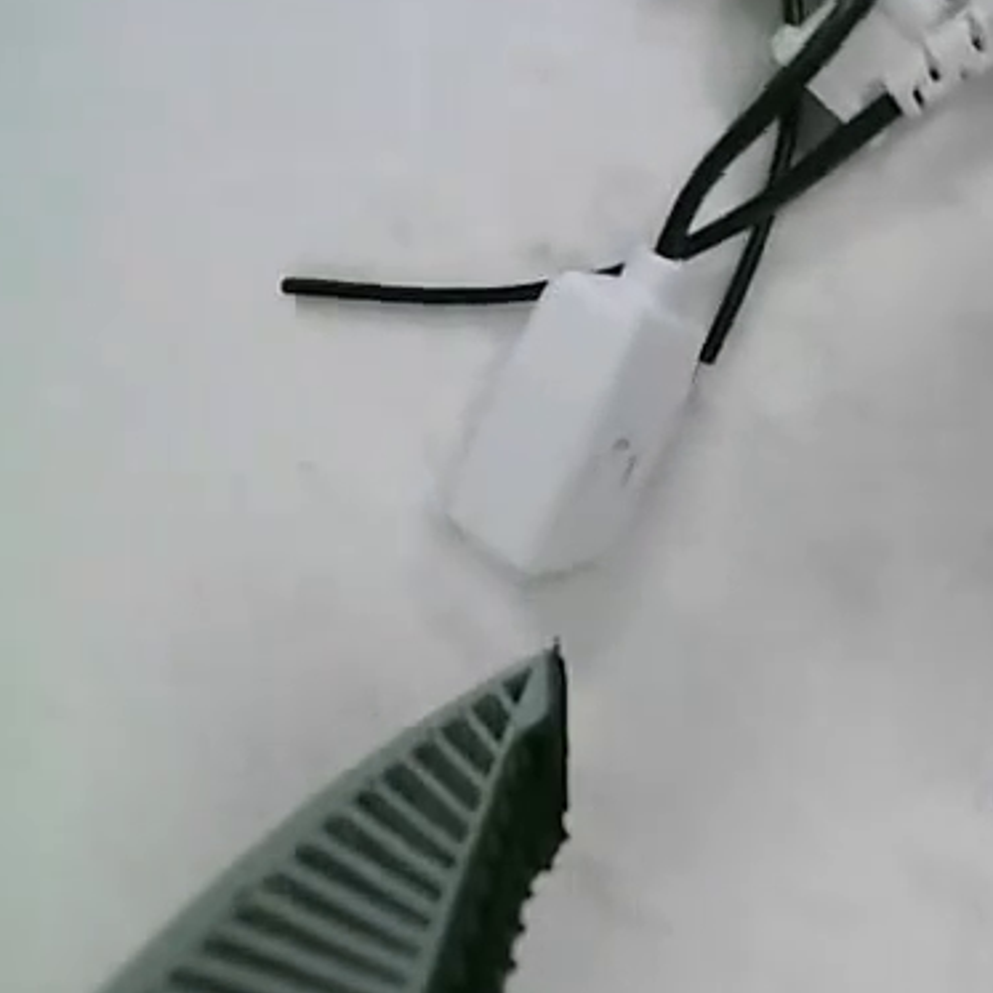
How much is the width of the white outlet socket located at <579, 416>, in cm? 3.4cm
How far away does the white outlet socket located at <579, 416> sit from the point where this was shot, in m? 0.191m
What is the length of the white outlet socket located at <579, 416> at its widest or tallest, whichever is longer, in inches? 2.2in
